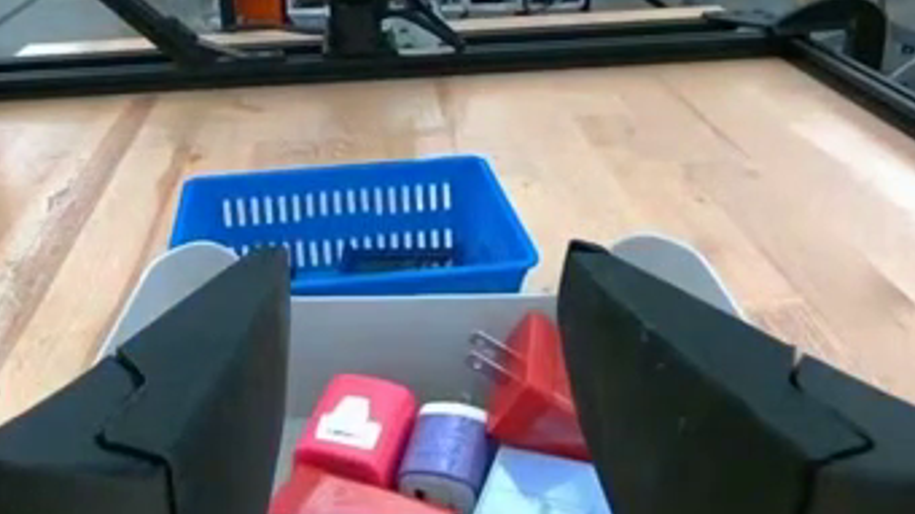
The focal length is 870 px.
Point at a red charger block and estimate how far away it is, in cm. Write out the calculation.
Pixel: (367, 407)
Opposite edges: (313, 414), (404, 439)
Size in the image = sqrt((404 - 313)^2 + (439 - 414)^2) = 94 px
Real size ≈ 3.3 cm
Depth = focal length * real size / size in the image = 870 * 3.3 / 94 = 30.5 cm
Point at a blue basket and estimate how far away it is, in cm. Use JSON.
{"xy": [402, 224], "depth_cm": 43.8}
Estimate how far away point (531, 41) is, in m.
0.77
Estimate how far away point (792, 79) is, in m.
0.67
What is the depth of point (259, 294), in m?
0.09
